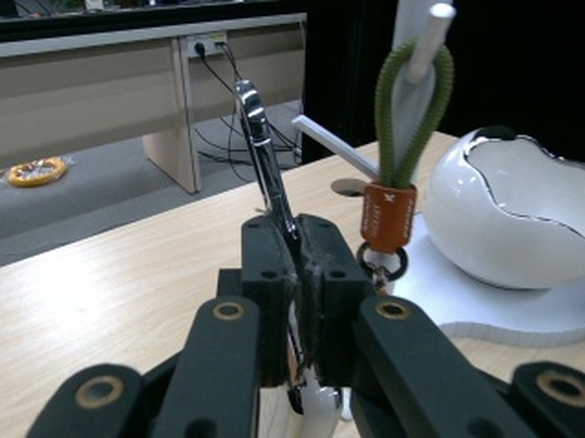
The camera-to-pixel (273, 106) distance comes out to 215 cm.
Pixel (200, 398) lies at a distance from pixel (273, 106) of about 220 cm.
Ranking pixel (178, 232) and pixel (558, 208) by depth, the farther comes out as pixel (178, 232).
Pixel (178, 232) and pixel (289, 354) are 34 cm apart.
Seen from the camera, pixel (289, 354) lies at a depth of 8 cm.
